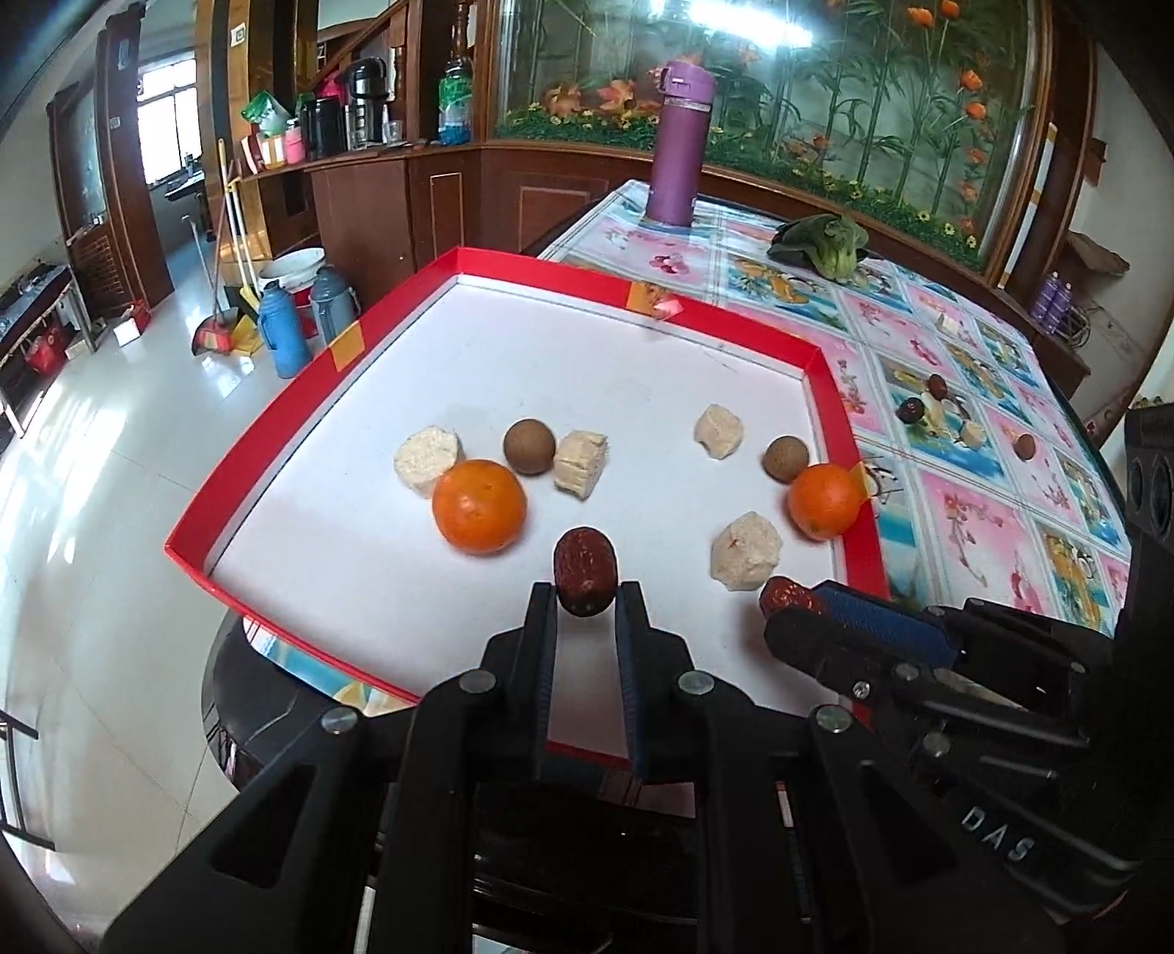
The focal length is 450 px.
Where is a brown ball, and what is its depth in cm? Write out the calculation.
Position in the image: (527, 445)
Edge pixels: (529, 418), (529, 475)
Size in the image = 475 − 418 = 57 px
True size ≈ 2.2 cm
Depth = focal length × true size / size in the image = 450 × 2.2 / 57 = 17.4 cm
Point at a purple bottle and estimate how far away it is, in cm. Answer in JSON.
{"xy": [682, 140], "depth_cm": 41.1}
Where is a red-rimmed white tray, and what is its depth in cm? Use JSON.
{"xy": [303, 531], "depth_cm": 15.4}
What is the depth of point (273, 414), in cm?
15.9
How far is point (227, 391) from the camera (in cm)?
132.1
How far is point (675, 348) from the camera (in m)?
0.273
